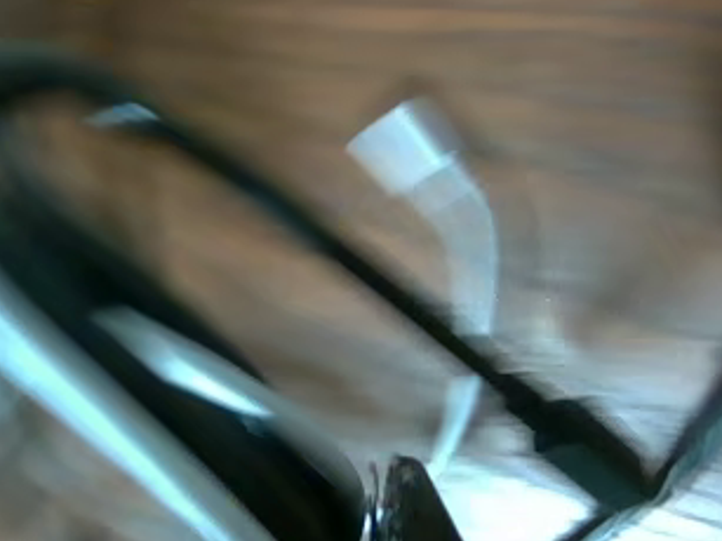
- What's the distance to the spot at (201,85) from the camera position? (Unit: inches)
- 8.2 in from the camera.
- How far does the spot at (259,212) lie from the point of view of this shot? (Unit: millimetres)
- I'd say 206 mm.
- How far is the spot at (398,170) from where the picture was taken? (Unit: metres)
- 0.181 m.
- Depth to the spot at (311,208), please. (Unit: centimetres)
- The depth is 19.6 cm.
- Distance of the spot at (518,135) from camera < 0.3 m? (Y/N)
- Y
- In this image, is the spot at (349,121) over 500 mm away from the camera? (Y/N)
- N
